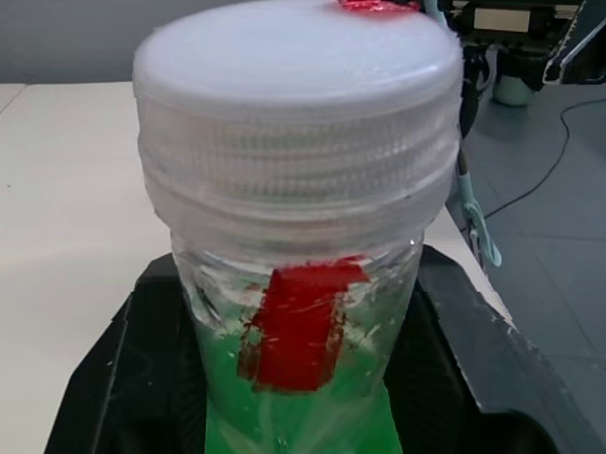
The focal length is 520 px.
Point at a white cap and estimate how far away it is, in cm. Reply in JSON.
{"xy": [300, 155], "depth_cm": 5.0}
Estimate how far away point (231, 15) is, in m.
0.066
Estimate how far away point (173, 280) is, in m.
0.073
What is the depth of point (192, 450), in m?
0.063
